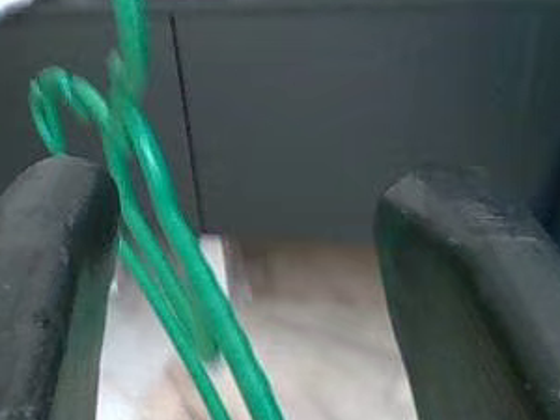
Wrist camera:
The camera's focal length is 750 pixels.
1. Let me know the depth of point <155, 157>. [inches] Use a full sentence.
The estimated depth of point <155, 157> from the camera is 6.0 inches.
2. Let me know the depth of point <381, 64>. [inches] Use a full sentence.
The estimated depth of point <381, 64> from the camera is 32.9 inches.
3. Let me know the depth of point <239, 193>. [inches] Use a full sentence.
The estimated depth of point <239, 193> from the camera is 37.7 inches.
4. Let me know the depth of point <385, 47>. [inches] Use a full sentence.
The estimated depth of point <385, 47> from the camera is 32.5 inches.
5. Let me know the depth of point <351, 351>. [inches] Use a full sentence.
The estimated depth of point <351, 351> from the camera is 44.1 inches.
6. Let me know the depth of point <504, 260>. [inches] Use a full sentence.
The estimated depth of point <504, 260> from the camera is 3.0 inches.
